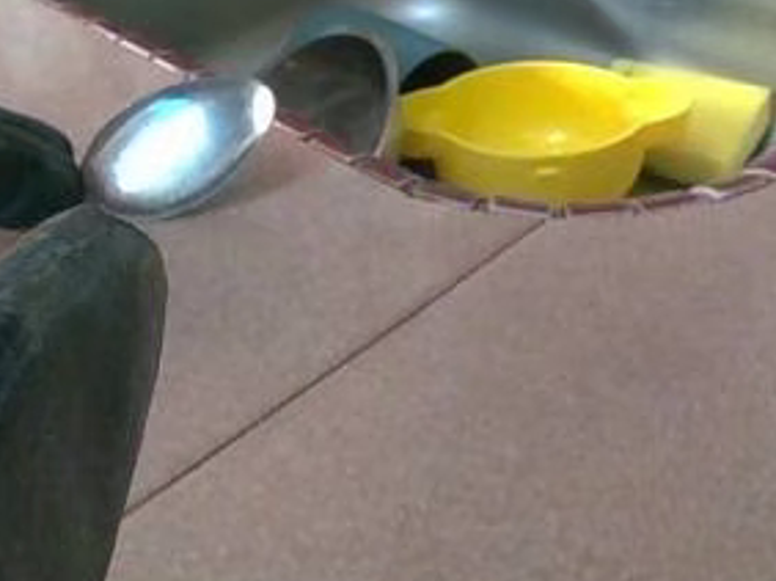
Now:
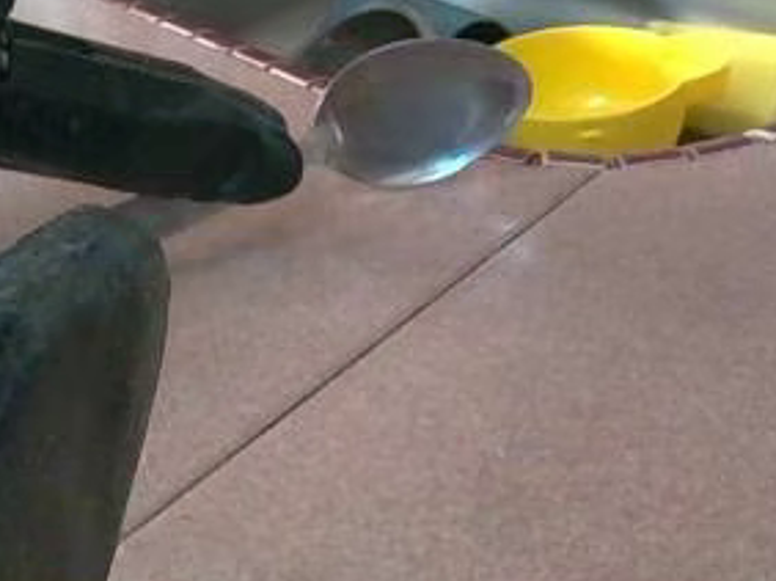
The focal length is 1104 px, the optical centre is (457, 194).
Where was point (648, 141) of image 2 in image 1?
[599, 188]
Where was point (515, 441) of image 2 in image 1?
[439, 495]
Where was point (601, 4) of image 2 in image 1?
[569, 40]
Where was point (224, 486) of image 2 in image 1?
[143, 525]
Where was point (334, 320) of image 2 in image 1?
[268, 359]
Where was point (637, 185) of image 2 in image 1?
[580, 237]
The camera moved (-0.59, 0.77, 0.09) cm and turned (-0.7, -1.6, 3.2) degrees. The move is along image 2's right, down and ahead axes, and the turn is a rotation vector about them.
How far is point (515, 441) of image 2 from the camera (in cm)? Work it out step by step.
In image 1: (439, 495)
Lens distortion: small
Corrected for the turn = (439, 495) rotated by (0.7, 1.6, -3.2) degrees = (486, 480)
Parallax in y = 480 - 441 = 39 px
Pixels from centre = 480 - 194 = 286 px
Depth = (focal length * move down - pixels from centre * move ahead) / parallax = (1104 * 0.77 - 286 * 0.09) / 39 = (850.08 - 25.74) / 39 = 824.34 / 39 = 21.1 cm
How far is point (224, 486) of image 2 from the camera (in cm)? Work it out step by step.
In image 1: (143, 525)
Lens distortion: small
Corrected for the turn = (143, 525) rotated by (0.7, 1.6, -3.2) degrees = (195, 524)
Parallax in y = 524 - 486 = 38 px
Pixels from centre = 524 - 194 = 330 px
Depth = (focal length * move down - pixels from centre * move ahead) / parallax = (1104 * 0.77 - 330 * 0.09) / 38 = (850.08 - 29.7) / 38 = 820.38 / 38 = 21.6 cm
